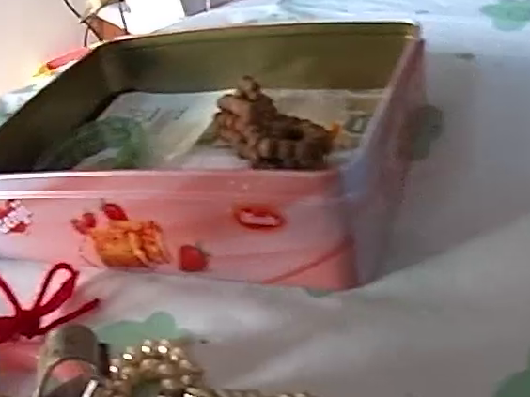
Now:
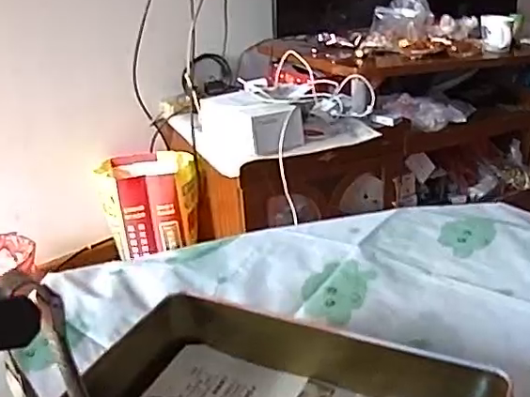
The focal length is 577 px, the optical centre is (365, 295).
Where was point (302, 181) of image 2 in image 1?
hidden
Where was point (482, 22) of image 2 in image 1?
out of view
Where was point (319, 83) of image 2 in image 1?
out of view
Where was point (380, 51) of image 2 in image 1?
out of view
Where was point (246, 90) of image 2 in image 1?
out of view
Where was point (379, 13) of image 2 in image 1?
out of view
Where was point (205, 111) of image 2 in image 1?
out of view
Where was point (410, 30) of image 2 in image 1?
out of view
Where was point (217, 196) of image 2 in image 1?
hidden
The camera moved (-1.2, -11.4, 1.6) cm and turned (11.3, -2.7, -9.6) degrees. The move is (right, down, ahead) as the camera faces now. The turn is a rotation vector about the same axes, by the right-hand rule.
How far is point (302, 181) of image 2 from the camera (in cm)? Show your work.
In image 1: hidden, so can't triangulate
Depth ≈ 122.6 cm
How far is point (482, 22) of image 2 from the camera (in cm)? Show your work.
In image 1: out of view, so can't triangulate
Depth ≈ 144.2 cm
